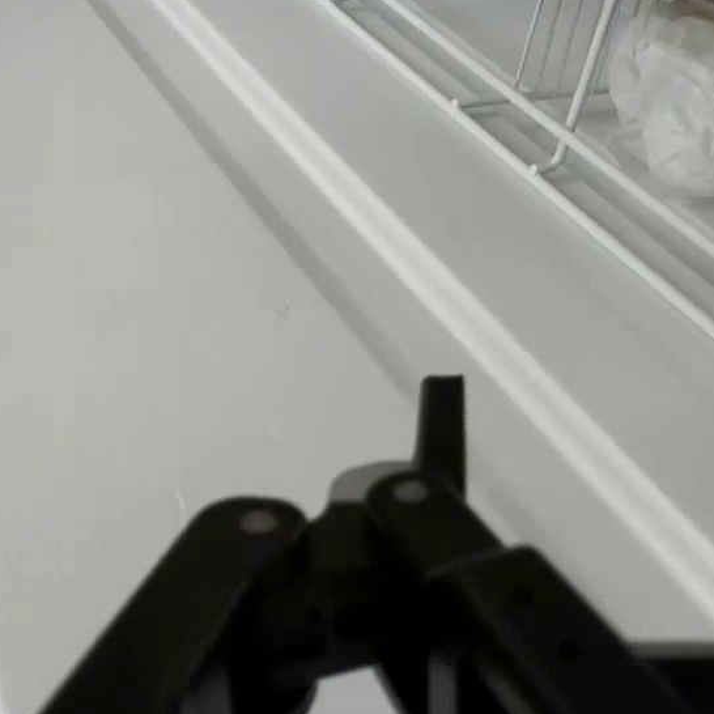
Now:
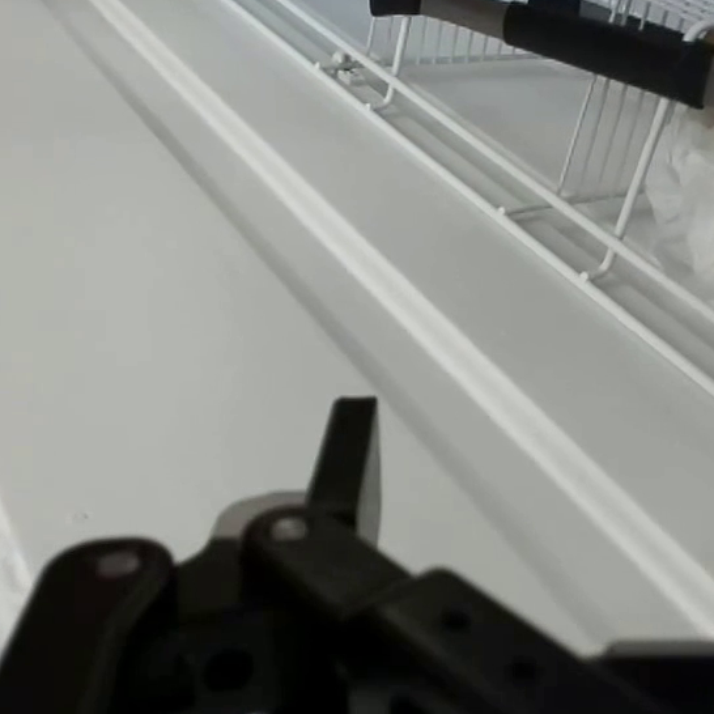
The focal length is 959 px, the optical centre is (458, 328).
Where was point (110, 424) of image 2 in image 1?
[19, 292]
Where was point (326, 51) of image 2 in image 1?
out of view
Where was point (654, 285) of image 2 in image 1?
[608, 182]
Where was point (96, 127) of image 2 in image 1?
[39, 7]
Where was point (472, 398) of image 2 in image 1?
[403, 282]
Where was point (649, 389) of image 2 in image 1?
[589, 280]
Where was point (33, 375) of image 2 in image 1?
out of view
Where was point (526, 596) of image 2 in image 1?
hidden
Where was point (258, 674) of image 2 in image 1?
on the gripper
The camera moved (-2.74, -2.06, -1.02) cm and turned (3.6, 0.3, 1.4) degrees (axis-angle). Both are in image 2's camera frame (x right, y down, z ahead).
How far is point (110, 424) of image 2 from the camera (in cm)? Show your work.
In image 1: (19, 292)
Lens distortion: small
Without the rotation = (19, 292) rotated by (-3.6, -0.3, -1.4) degrees = (13, 363)
Parallax in x = 13 - 110 = -97 px
Pixels from centre = 13 - 458 = -445 px
Depth = (focal length × move right - pixels from centre × move ahead) / parallax = (959 × (-2.74) - (-445) × (-1.02)) / (-97) = (-2627.66 - 453.9) / (-97) = -3081.56 / (-97) = 31.8 cm
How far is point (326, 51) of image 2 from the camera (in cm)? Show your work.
In image 1: out of view, so can't triangulate
Depth ≈ 63.8 cm
